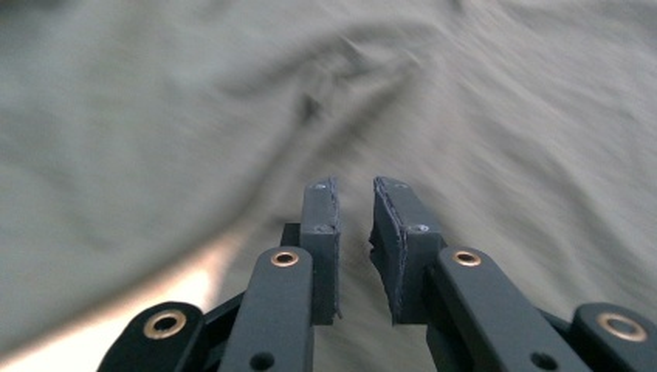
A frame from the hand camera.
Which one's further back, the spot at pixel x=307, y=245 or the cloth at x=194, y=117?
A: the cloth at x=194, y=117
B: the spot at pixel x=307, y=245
A
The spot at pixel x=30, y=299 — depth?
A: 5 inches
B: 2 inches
A
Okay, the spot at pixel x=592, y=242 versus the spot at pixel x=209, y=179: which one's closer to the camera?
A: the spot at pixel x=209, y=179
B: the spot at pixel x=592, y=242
B
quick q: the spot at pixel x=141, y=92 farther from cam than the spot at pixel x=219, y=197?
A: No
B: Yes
B
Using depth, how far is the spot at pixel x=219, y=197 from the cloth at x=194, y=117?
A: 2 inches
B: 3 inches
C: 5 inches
A
